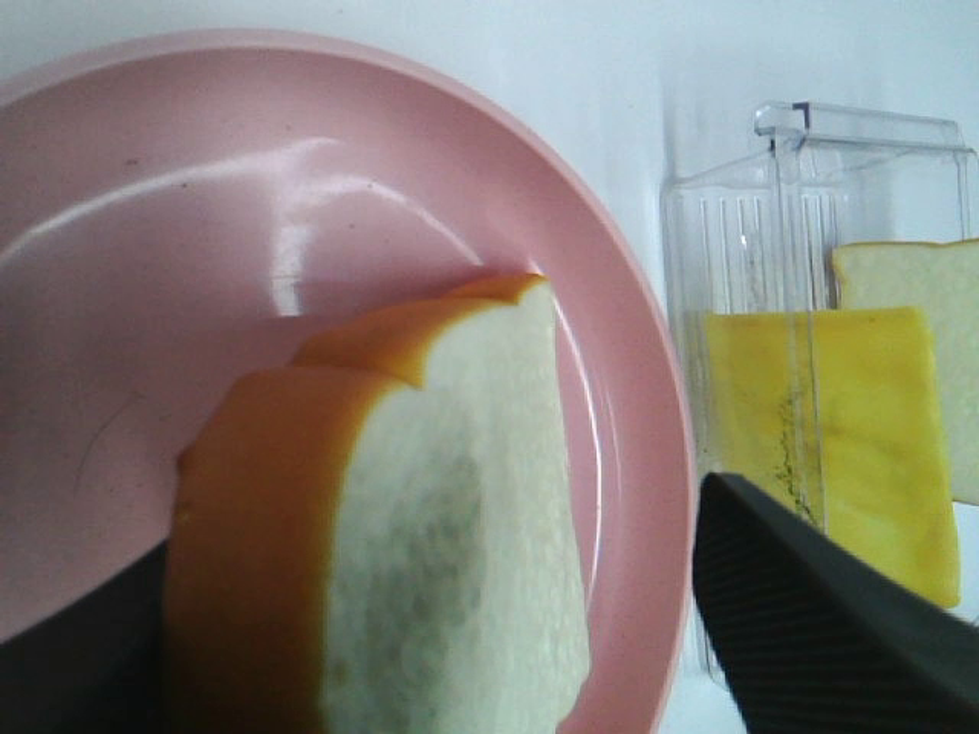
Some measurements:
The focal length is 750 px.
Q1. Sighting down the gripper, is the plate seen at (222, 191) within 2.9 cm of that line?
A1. no

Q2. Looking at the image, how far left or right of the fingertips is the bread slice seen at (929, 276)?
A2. right: 16.9 cm

